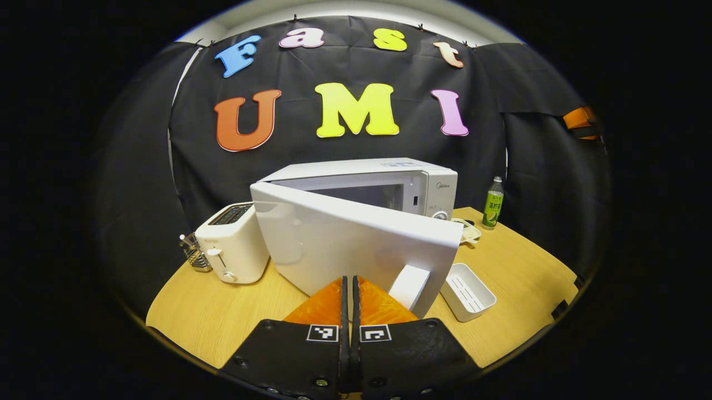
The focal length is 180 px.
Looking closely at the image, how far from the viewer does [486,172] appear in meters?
0.742

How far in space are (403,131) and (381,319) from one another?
31.87 inches

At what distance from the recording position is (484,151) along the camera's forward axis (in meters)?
0.714

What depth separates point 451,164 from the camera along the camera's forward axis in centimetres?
74.6

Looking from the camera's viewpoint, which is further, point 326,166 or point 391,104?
point 391,104

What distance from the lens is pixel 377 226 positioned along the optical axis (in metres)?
0.133

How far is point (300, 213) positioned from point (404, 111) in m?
0.764

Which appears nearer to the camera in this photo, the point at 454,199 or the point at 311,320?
the point at 311,320

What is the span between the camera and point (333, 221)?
6.30 inches

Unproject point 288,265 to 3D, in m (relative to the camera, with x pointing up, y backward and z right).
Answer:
(-0.124, -0.277, -0.114)

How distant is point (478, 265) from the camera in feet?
1.116

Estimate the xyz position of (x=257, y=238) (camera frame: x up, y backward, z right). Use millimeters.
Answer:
(-97, -374, -234)

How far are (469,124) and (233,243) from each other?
1064 millimetres

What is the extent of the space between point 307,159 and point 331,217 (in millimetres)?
597

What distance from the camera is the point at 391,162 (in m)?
0.439

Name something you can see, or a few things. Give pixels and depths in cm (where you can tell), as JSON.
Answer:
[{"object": "white handle", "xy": [410, 286], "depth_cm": 11.1}, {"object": "white tray", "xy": [470, 292], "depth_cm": 25.9}, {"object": "small wire rack", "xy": [194, 255]}, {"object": "white microwave", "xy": [389, 178], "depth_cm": 34.2}, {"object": "white toaster", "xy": [231, 249], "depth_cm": 27.9}]

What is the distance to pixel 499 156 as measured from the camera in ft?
2.352

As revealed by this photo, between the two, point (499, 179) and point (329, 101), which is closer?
point (499, 179)
